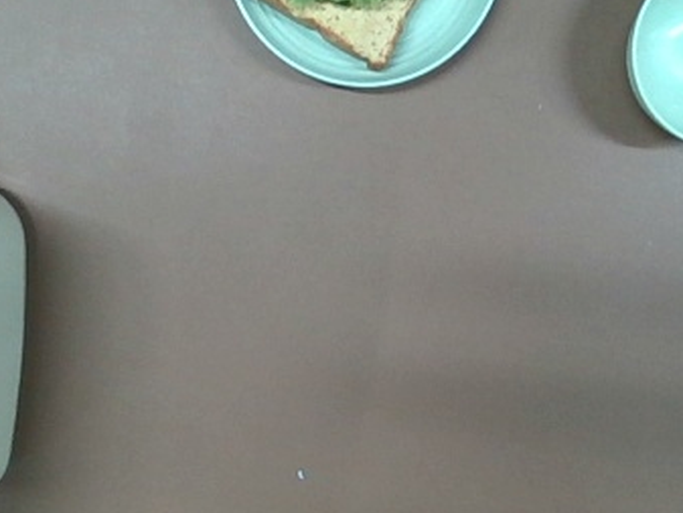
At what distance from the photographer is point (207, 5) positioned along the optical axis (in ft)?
1.90

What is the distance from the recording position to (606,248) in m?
0.60

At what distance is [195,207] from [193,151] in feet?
0.14

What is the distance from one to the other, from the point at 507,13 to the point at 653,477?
38.2 cm

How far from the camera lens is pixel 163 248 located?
601 mm

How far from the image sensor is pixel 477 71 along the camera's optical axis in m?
0.59

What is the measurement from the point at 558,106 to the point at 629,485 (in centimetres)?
30.7

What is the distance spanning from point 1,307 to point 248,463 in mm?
222

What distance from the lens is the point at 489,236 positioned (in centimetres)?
60.3

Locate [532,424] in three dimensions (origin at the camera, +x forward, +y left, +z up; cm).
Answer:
(62.0, -15.1, -13.3)

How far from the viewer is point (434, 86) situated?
0.59m

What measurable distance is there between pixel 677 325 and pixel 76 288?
1.538ft

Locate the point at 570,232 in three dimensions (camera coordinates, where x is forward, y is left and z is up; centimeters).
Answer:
(60.3, -17.5, 1.9)

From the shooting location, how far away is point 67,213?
0.60 metres

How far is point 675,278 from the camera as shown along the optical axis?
0.61 meters

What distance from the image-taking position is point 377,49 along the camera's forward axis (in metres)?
0.56

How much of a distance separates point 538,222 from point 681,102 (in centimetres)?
13.4

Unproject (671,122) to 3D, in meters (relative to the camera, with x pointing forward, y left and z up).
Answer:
(0.566, -0.237, 0.096)
